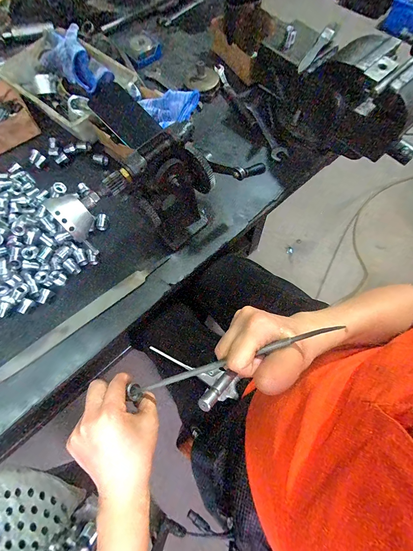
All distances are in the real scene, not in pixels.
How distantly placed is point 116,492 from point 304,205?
3.611 feet

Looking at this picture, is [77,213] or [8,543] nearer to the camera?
[77,213]

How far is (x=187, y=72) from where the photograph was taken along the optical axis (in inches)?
22.64

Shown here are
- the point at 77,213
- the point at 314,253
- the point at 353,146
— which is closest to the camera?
the point at 77,213

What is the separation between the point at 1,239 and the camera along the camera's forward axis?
408 mm

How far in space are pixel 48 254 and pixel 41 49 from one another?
465 mm

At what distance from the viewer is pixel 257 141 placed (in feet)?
1.771

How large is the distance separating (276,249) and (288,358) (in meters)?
0.897

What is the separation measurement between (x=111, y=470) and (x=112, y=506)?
0.099 ft

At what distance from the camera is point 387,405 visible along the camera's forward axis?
8.48 inches

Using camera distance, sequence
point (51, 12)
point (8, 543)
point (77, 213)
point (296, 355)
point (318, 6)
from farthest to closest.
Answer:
point (51, 12)
point (318, 6)
point (8, 543)
point (77, 213)
point (296, 355)

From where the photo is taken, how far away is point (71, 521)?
0.359 m

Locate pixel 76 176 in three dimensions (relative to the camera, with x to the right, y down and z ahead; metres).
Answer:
(-0.251, -0.192, 0.511)

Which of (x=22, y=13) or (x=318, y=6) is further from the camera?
(x=22, y=13)

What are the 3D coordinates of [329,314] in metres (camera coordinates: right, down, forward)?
(0.142, 0.046, 0.306)

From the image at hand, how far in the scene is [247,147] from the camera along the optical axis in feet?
1.754

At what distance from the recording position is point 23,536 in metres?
0.367

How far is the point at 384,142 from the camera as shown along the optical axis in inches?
17.79

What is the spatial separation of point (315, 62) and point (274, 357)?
48.7 cm

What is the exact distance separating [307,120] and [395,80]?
148 mm

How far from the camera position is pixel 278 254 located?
1075mm

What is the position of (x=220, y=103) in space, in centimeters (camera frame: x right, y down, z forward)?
(3.0, -37.1, 57.2)

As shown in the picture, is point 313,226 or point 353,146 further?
point 313,226
